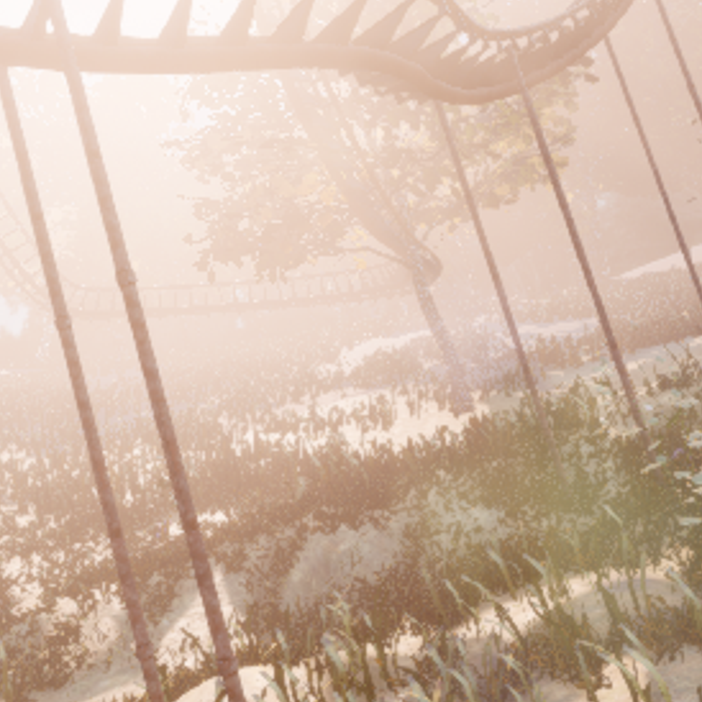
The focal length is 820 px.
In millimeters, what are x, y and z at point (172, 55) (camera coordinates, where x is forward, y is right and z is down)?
(10413, -2335, -3926)

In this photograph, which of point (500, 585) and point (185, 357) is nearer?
point (500, 585)

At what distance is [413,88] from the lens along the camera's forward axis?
1523cm

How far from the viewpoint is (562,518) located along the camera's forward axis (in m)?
17.2

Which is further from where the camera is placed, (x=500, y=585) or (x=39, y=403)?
(x=39, y=403)

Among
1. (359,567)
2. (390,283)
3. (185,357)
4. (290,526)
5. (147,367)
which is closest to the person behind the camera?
(147,367)

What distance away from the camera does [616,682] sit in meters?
9.61

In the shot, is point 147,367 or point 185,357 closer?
point 147,367

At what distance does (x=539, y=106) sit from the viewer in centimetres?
2959

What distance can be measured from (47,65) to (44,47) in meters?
0.22

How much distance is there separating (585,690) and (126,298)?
6.65 meters

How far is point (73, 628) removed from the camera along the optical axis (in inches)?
658

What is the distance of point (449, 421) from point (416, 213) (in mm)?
9578

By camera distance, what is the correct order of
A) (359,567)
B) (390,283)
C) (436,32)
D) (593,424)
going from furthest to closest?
(390,283) → (436,32) → (593,424) → (359,567)

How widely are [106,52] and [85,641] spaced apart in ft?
37.1

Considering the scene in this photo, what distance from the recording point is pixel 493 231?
7367 cm

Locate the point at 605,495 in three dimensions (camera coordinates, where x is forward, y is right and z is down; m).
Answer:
(17.47, 5.33, 2.88)

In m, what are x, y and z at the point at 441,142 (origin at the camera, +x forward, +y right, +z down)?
(26.92, 3.09, -7.19)

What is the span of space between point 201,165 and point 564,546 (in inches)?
750

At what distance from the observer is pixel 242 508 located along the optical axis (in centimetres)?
2306

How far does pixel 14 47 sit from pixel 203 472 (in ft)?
61.8

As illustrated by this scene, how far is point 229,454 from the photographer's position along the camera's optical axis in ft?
89.4

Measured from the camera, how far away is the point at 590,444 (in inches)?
761
